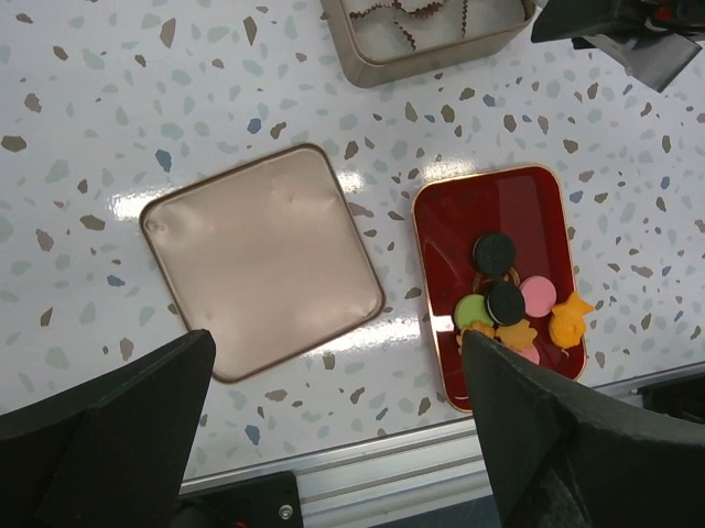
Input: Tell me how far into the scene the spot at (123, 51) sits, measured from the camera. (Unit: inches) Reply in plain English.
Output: Relative to the camera, the spot at (123, 51) sits at a depth of 15.1 inches.
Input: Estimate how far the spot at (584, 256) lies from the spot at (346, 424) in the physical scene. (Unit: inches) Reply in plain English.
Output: Between the spot at (346, 424) and the spot at (584, 256), the distance is 12.7 inches.
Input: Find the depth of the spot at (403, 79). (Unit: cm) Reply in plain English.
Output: The camera sees the spot at (403, 79) at a depth of 43.5 centimeters.
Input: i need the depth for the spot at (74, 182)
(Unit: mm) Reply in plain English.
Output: The distance between the lens and the spot at (74, 182) is 379 millimeters.
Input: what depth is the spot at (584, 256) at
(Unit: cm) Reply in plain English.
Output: The camera sees the spot at (584, 256) at a depth of 48.3 centimeters.
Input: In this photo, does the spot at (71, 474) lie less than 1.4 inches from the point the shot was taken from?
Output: no
